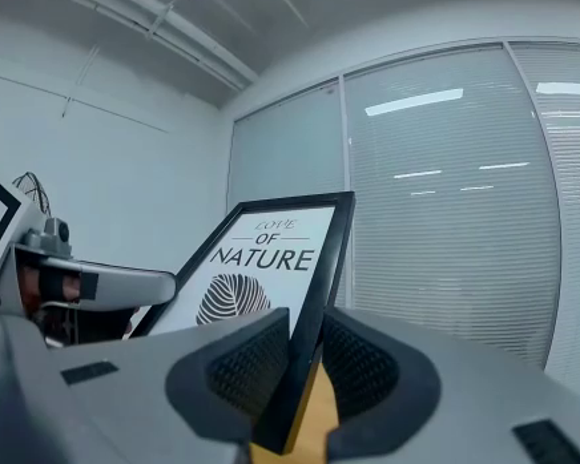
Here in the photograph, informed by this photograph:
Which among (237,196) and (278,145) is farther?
(237,196)

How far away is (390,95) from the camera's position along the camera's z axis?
0.948 m

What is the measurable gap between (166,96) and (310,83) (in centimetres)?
128.9

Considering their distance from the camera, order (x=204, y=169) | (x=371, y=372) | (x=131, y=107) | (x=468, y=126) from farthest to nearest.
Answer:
(x=204, y=169), (x=131, y=107), (x=468, y=126), (x=371, y=372)

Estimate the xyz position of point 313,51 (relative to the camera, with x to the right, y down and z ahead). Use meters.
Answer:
(0.171, -1.478, 1.254)

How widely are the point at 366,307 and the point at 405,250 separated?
1.239 feet

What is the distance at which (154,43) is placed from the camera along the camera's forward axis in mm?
1205

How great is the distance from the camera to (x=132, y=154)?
49.63 inches

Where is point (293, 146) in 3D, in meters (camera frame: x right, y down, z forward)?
(0.019, -0.605, 1.348)

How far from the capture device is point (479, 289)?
0.717 metres

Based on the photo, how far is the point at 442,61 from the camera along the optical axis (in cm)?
74.2

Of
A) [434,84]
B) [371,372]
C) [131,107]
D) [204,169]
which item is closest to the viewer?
[371,372]

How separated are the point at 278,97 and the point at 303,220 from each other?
163.4cm

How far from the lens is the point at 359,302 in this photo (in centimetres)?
106.9

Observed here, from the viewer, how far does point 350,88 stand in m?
1.096

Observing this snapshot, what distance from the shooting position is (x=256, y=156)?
155.6cm

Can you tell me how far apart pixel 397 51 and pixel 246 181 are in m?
1.479

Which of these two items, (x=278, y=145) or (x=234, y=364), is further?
(x=278, y=145)

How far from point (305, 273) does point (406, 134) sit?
1.136m

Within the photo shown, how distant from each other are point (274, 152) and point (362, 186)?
2.441 ft

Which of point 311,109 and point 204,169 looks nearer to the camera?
point 311,109

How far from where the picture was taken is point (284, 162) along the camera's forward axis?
139.0cm

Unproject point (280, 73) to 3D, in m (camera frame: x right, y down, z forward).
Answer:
(-0.109, -1.375, 1.440)
